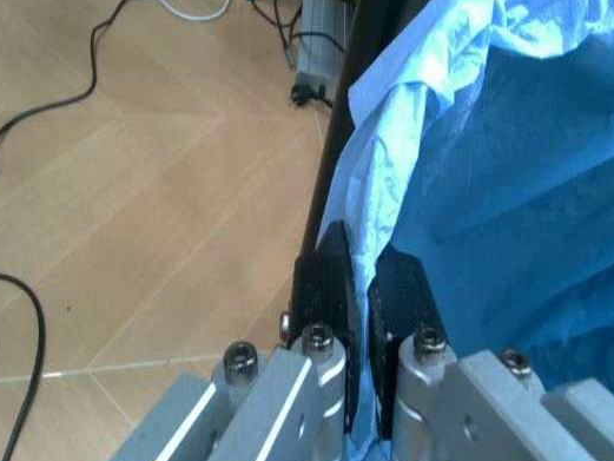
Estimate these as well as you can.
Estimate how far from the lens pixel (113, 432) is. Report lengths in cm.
Around 50.6 centimeters.
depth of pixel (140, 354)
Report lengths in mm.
Pixel (140, 354) sits about 558 millimeters away.
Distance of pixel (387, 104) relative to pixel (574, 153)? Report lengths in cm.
12.0 centimeters
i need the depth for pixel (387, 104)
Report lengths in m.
Estimated at 0.105 meters.
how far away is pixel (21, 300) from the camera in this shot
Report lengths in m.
Roughly 0.567 meters.
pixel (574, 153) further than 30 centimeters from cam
No.
